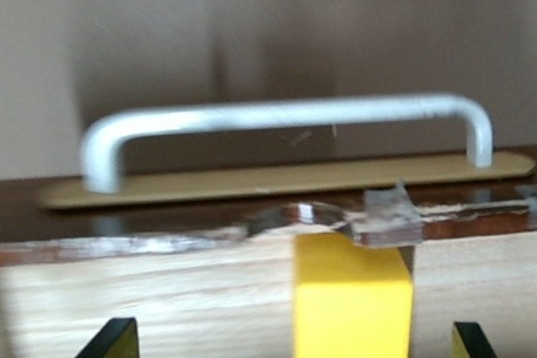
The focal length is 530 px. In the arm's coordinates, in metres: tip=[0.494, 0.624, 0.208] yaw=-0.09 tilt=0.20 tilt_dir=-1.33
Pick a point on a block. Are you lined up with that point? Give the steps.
Block: pixel (351, 311)
Going straight down, the gripper lands at: (298, 253)
Offset right in the image ≈ 0.020 m
Offset up in the image ≈ -0.018 m
Image right, in the arm's axes = (cos(yaw), sin(yaw)) = (cos(-0.09), sin(-0.09)) = (0.996, -0.090)
Image up, in the arm's axes = (-sin(yaw), cos(yaw)) = (0.090, 0.996)
Move = offset right × image right + offset up × image up = 0.020 × (0.996, -0.090) + (-0.018) × (0.090, 0.996) = (0.018, -0.020) m
New position = tip + move = (0.494, 0.624) + (0.018, -0.020) = (0.512, 0.604) m
Distance to move = √(0.018² + (-0.020)²) = 0.027 m
Lined up (within 0.02 m)? 0.027 ≥ 0.02, so no
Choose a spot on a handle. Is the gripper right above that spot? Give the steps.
Handle: pixel (284, 114)
Going straight down, the gripper lands at: (298, 253)
Offset right in the image ≈ -0.003 m
Offset up in the image ≈ 0.060 m
Image right, in the arm's axes = (cos(yaw), sin(yaw)) = (cos(-0.09), sin(-0.09)) = (0.996, -0.090)
Image up, in the arm's axes = (-sin(yaw), cos(yaw)) = (0.090, 0.996)
Move = offset right × image right + offset up × image up = -0.003 × (0.996, -0.090) + 0.060 × (0.090, 0.996) = (0.002, 0.060) m
New position = tip + move = (0.494, 0.624) + (0.002, 0.060) = (0.496, 0.684) m
Distance to move = √(0.002² + 0.060²) = 0.060 m
Lined up (within 0.02 m)? 0.060 ≥ 0.02, so no
